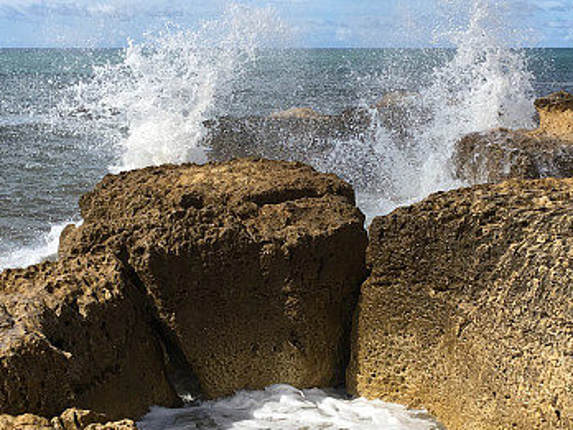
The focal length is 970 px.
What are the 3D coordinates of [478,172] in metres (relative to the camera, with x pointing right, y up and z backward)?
(1.80, 0.40, -8.97)

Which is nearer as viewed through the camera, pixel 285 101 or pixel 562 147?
pixel 562 147

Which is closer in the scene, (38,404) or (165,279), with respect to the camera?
(38,404)

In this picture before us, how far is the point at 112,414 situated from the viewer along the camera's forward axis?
13.3ft

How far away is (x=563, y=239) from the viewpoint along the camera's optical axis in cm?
365

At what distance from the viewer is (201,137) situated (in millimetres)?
12924

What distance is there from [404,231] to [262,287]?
74cm

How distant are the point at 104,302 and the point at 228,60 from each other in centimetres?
1168

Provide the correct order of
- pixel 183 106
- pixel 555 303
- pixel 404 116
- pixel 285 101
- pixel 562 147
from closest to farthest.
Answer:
pixel 555 303, pixel 562 147, pixel 404 116, pixel 183 106, pixel 285 101

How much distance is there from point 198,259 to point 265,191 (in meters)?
0.53

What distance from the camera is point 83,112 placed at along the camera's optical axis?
2212cm

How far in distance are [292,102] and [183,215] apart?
17244 mm

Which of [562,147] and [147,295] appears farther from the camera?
[562,147]

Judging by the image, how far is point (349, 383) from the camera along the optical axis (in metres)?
4.57

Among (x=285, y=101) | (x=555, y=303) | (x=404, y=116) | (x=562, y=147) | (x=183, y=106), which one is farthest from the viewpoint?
(x=285, y=101)

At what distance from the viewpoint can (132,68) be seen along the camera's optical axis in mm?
16391

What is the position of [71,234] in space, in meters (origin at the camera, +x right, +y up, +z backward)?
(-1.07, -0.10, -4.87)

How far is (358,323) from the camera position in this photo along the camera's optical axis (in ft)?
14.9

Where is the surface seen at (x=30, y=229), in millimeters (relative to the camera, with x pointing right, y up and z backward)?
(-2604, -155, -9993)

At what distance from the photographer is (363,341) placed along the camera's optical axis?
451 centimetres

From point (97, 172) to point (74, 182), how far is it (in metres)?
0.92

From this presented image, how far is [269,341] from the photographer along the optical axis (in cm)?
460

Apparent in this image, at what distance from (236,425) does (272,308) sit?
2.00ft
